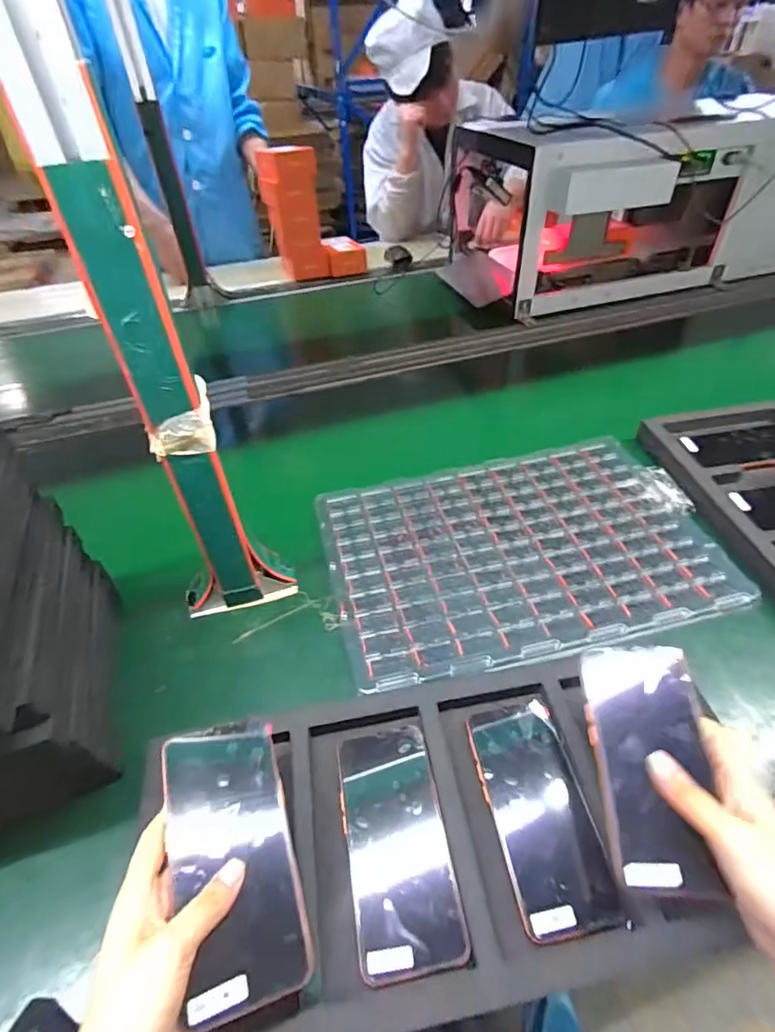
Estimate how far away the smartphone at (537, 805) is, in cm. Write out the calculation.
Edge pixels: (508, 704), (579, 936)
Actual size across the view ≈ 19.5 cm
Apparent size = √((579 − 508)² + (936 − 704)²) = 243 px
Focal length ≈ 510 px
Distance from the camera = focal length × actual size ÷ apparent size = 510 × 19.5 ÷ 243 = 40.9 cm
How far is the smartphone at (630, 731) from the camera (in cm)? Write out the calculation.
Edge pixels: (638, 647), (682, 899)
Actual size across the view ≈ 18.5 cm
Apparent size = √((682 − 638)² + (899 − 647)²) = 256 px
Distance from the camera = focal length × actual size ÷ apparent size = 510 × 18.5 ÷ 256 = 36.9 cm
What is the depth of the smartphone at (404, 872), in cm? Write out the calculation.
Edge pixels: (366, 733), (419, 977)
Actual size across the view ≈ 19.4 cm
Apparent size = √((419 − 366)² + (977 − 733)²) = 250 px
Distance from the camera = focal length × actual size ÷ apparent size = 510 × 19.4 ÷ 250 = 39.6 cm
